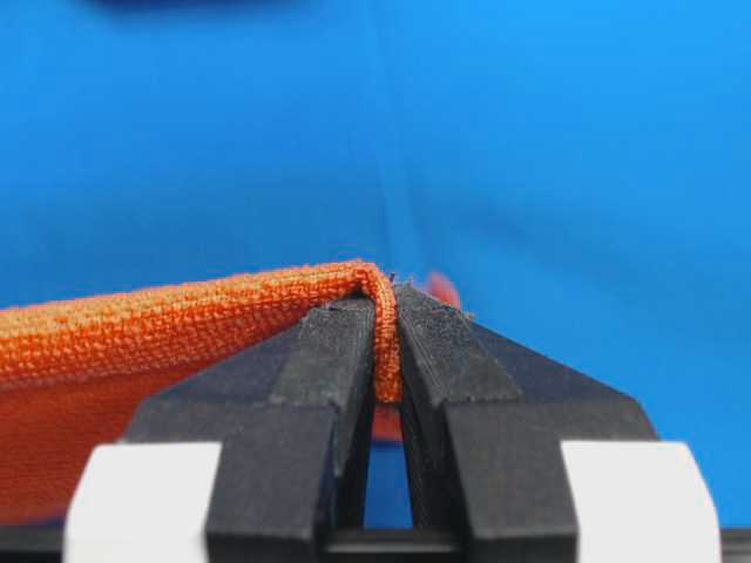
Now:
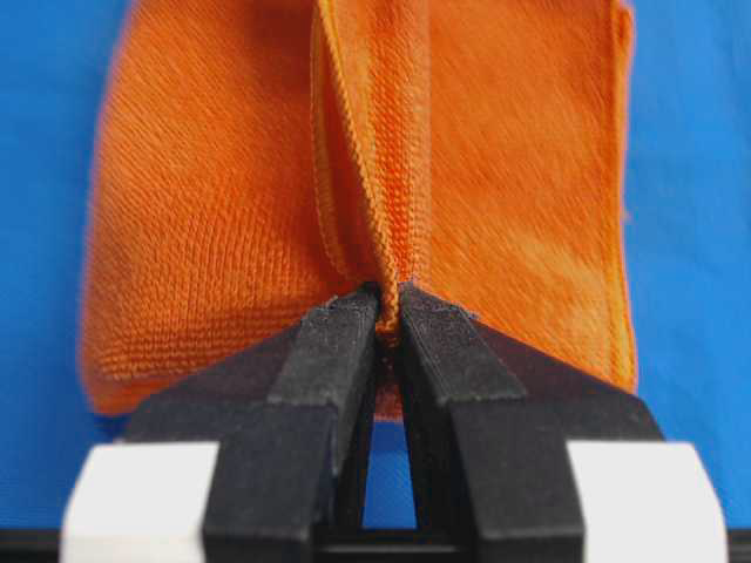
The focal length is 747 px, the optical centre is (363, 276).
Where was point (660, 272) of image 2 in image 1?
out of view
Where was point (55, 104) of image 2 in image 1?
out of view
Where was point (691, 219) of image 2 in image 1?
out of view
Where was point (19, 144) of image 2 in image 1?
out of view
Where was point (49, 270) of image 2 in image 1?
out of view
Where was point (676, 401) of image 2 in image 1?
out of view
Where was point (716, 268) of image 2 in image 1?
out of view
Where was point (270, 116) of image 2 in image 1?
out of view
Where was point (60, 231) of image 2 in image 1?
out of view
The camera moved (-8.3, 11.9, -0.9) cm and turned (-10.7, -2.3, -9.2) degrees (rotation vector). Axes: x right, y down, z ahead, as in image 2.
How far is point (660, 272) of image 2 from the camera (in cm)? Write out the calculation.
In image 1: out of view, so can't triangulate
Depth: about 21.9 cm
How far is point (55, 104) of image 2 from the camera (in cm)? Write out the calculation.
In image 1: out of view, so can't triangulate
Depth: about 24.3 cm
